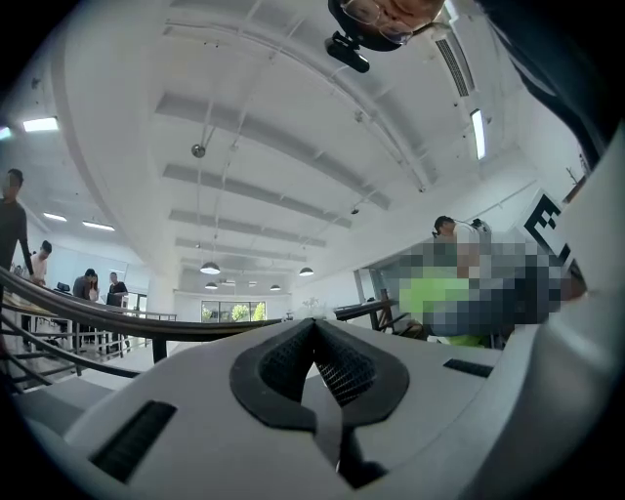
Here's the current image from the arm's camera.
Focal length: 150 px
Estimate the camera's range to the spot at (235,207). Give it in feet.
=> 12.0 feet
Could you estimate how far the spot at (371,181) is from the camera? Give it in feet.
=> 10.8 feet
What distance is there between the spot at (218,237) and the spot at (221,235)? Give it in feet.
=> 0.6 feet
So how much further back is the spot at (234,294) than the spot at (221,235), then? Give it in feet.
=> 4.4 feet
